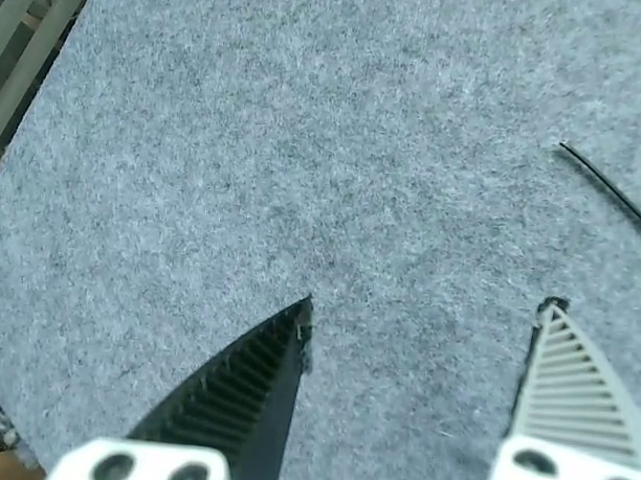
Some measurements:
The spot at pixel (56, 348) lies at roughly 24.0 cm from the camera.
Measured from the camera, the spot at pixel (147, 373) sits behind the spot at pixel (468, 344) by 5.5 cm.
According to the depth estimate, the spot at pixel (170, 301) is 21.5 cm from the camera.
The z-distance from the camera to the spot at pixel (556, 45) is 16.0 cm.
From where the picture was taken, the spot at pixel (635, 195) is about 14.5 cm away.
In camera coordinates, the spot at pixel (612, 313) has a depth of 14.3 cm.
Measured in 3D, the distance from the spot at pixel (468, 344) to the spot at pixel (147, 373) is 14.2 cm.
